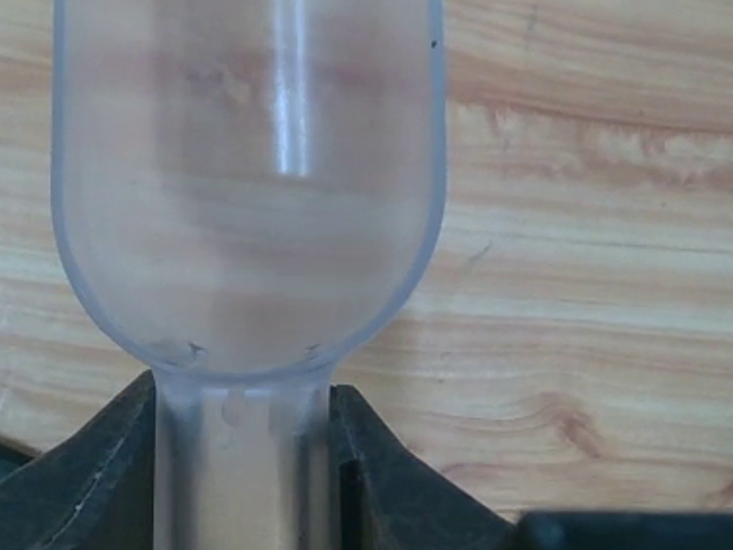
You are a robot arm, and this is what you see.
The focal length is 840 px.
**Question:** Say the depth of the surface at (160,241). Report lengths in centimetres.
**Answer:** 15.1 cm

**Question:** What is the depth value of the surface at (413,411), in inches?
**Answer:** 6.9 in

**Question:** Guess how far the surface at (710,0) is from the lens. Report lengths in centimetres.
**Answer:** 16.7 cm

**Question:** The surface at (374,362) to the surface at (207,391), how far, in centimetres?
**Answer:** 5.0 cm

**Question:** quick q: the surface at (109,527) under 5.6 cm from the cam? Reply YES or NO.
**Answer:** NO

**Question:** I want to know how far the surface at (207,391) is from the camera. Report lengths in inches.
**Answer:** 5.1 in

